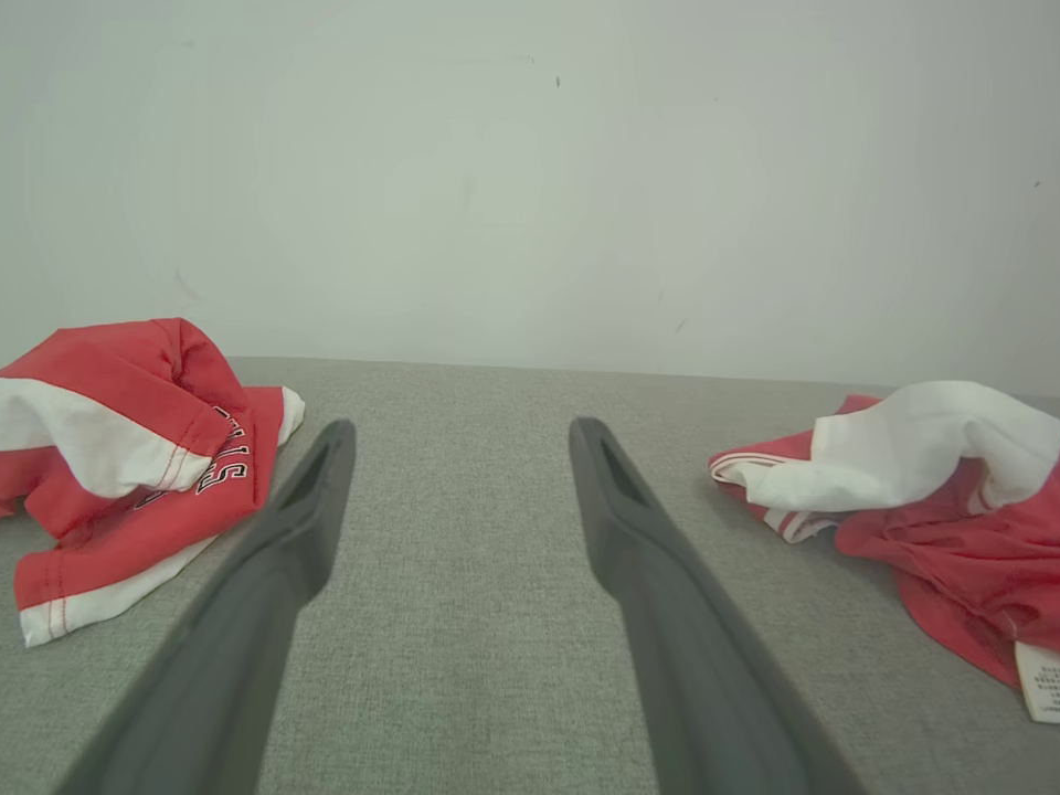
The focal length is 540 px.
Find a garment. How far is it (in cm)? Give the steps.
Position in the image: (118, 421)
Endpoints: (25, 355), (177, 572)
Size in the image = √((177 − 25)² + (572 − 355)²) = 265 px
Physical size ≈ 12.9 cm
Depth = focal length × physical size ÷ size in the image = 540 × 12.9 ÷ 265 = 26.3 cm
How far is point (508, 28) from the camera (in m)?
0.509
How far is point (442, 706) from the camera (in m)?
0.209
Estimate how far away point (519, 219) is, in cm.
58.5
